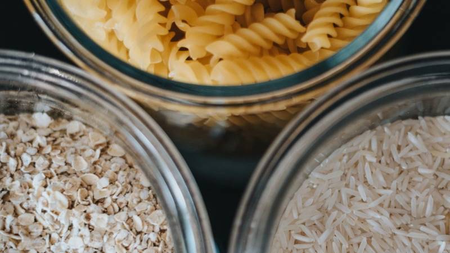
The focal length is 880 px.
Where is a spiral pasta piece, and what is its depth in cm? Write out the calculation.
Location: (264, 67)
Edge pixels: (211, 76), (332, 53)
Size in pixels = sqrt((332 - 211)^2 + (76 - 53)^2) = 123 px
True size ≈ 3.6 cm
Distance from the camera = focal length * true size / size in pixels = 880 * 3.6 / 123 = 25.8 cm
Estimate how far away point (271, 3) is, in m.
0.276
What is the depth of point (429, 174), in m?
0.275
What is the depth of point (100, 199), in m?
0.279
